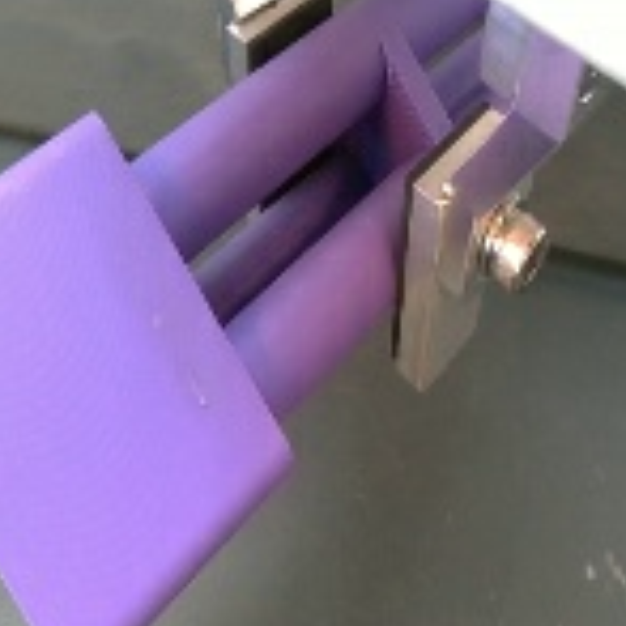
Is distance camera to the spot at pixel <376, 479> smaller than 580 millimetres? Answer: Yep.
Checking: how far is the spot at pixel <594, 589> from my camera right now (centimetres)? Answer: 22.0 centimetres from the camera.
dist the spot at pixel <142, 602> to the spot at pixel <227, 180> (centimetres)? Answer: My estimate is 5.4 centimetres.
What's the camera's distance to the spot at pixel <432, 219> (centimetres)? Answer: It's roughly 10.7 centimetres from the lens.
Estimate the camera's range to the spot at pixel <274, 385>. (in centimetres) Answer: The depth is 11.2 centimetres.
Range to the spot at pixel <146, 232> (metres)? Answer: 0.101 metres.
